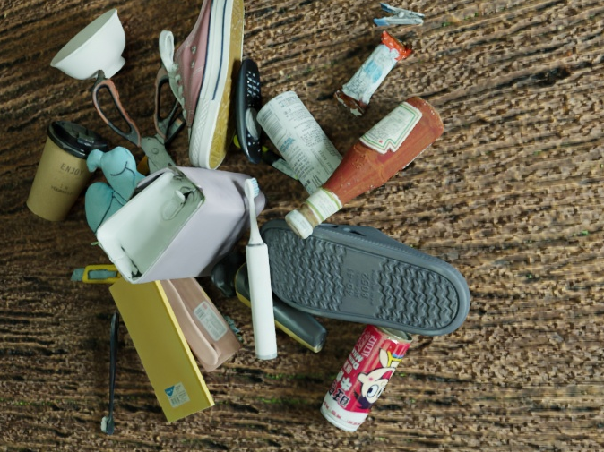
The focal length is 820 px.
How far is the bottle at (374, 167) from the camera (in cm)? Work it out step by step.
Edges: (291, 229), (435, 109)
Real size across the view ~ 21.2 cm
Size in pixels = sqrt((435 - 291)**2 + (229 - 109)**2) = 187 px
Distance = focal length * real size / size in pixels = 820 * 21.2 / 187 = 93.0 cm
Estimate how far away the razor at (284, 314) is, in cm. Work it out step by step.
Edges: (219, 261), (320, 351)
Real size across the view ~ 17.0 cm
Size in pixels = sqrt((320 - 219)**2 + (351 - 261)**2) = 135 px
Distance = focal length * real size / size in pixels = 820 * 17.0 / 135 = 103.3 cm
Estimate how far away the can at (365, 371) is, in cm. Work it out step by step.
Edges: (395, 330), (336, 427)
Real size across the view ~ 13.4 cm
Size in pixels = sqrt((395 - 336)**2 + (427 - 330)**2) = 114 px
Distance = focal length * real size / size in pixels = 820 * 13.4 / 114 = 96.4 cm
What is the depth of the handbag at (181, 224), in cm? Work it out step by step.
Edges: (99, 225), (248, 224)
Real size across the view ~ 18.2 cm
Size in pixels = sqrt((248 - 99)**2 + (225 - 224)**2) = 149 px
Distance = focal length * real size / size in pixels = 820 * 18.2 / 149 = 100.2 cm
